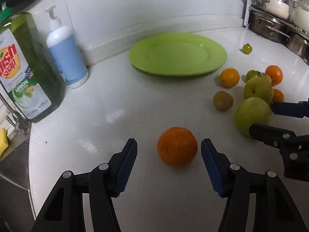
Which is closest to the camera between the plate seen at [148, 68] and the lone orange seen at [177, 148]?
The lone orange
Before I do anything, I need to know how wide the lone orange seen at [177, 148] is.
0.039 m
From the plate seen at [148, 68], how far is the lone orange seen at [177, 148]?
0.155 m
